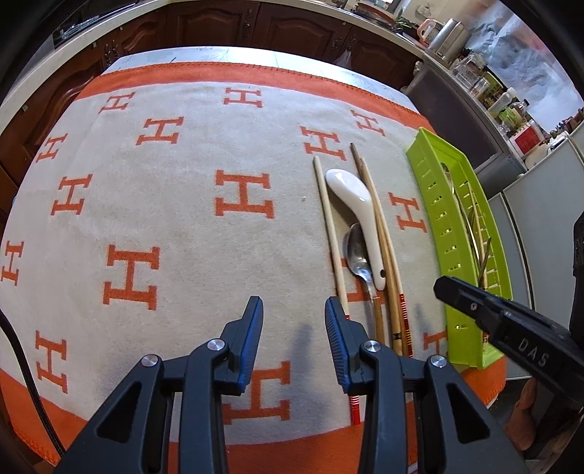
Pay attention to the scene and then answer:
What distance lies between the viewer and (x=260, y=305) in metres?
0.116

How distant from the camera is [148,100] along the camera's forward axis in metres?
0.194

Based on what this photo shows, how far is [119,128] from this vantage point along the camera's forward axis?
170mm

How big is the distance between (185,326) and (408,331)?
179mm

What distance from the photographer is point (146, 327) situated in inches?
4.85

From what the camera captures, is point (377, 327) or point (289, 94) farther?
point (289, 94)

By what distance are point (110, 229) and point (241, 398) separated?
6.35 inches

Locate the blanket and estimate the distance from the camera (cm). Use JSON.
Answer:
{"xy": [175, 226], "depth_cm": 15.4}

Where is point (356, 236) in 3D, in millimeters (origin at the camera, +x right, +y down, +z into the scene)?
(56, -9, 184)

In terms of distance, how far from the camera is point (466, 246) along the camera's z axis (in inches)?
6.85

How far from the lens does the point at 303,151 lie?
0.216 m

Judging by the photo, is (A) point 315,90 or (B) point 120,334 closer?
(B) point 120,334

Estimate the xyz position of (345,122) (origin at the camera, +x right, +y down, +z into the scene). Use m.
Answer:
(0.074, -0.167, 0.260)

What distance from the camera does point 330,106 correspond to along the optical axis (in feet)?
0.874

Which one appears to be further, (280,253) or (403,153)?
(403,153)

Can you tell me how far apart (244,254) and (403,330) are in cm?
14.5

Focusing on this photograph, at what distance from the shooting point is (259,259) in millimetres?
163

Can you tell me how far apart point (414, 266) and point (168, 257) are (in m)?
0.220
